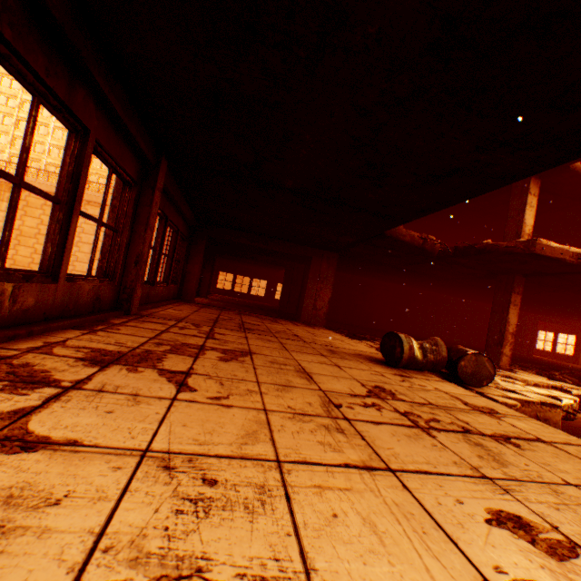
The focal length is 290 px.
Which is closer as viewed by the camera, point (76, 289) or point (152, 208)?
point (76, 289)

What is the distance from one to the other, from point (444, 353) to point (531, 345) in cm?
1894

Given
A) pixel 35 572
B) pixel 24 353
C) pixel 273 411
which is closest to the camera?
pixel 35 572

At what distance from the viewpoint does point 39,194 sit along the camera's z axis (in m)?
2.51

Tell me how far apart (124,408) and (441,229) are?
16246 millimetres

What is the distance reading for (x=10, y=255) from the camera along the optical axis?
38.6 m

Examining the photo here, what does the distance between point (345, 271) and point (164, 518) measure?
1472 cm

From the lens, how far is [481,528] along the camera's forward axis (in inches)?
43.1

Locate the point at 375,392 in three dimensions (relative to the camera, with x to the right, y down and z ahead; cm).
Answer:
(80, 96, 274)

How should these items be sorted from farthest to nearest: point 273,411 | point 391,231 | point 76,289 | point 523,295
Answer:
point 523,295
point 391,231
point 76,289
point 273,411

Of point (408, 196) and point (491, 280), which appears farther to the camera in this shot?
point (491, 280)

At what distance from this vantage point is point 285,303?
15.2 metres

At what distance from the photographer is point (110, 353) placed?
2391 millimetres

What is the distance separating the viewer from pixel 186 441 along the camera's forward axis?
130cm

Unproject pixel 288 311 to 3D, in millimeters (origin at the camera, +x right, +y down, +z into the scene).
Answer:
(-119, 1118, 15219)

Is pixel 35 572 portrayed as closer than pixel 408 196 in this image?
Yes

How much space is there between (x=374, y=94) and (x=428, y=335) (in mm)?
16504

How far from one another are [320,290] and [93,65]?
27.9 ft

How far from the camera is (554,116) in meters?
2.46

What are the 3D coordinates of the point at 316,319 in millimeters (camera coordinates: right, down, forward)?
(920, 1017, 10328)

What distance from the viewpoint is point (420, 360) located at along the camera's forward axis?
14.3ft

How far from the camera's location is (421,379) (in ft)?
12.5

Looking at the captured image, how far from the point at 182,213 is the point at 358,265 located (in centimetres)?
743
